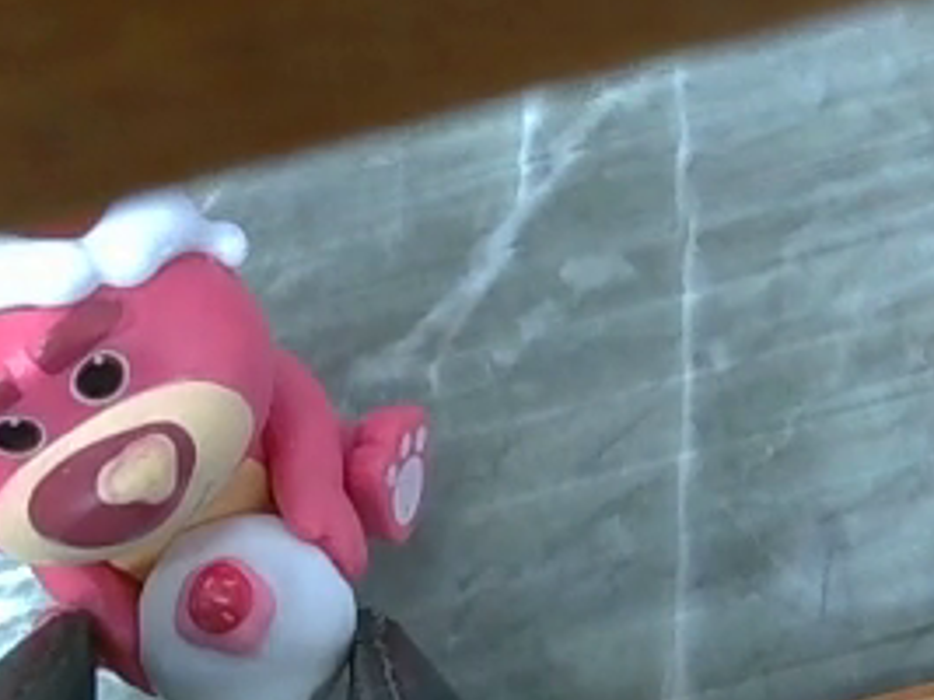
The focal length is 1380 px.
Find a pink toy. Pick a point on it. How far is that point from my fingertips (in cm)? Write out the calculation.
Where the fingertips would meet: pixel (219, 654), depth ≈ 14.9 cm
Pink toy: pixel (106, 418), depth ≈ 12.3 cm
Ahead = object depth − fingertip depth = 12.3 − 14.9 = -2.6 cm
Right of the fingertips ≈ -0.9 cm
Down from the fingertips ≈ -2.4 cm
Total distance = √(ahead² + right² + down²) = √((-2.6)² + (-0.9)² + (-2.4)²) = 3.7 cm
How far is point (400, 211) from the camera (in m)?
0.179
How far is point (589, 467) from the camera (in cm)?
17.2
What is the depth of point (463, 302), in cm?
17.6
